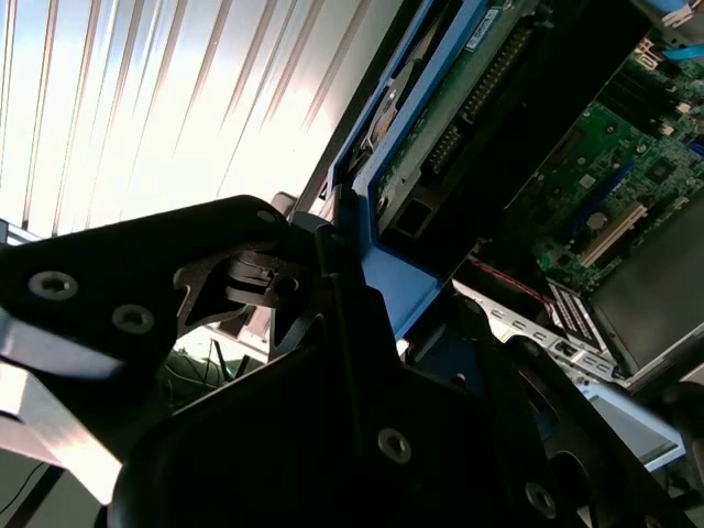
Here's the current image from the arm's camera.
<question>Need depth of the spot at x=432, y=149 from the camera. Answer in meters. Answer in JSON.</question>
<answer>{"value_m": 0.121}</answer>
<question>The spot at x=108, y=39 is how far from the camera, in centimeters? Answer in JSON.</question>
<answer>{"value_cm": 44.8}</answer>
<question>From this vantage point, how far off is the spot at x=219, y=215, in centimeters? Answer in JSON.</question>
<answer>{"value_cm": 10.0}</answer>
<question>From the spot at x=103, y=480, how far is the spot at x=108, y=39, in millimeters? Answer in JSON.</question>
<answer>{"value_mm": 512}</answer>
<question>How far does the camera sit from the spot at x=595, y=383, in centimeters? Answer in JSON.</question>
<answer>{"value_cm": 56.7}</answer>
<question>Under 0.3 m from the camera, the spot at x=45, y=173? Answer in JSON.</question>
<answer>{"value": false}</answer>
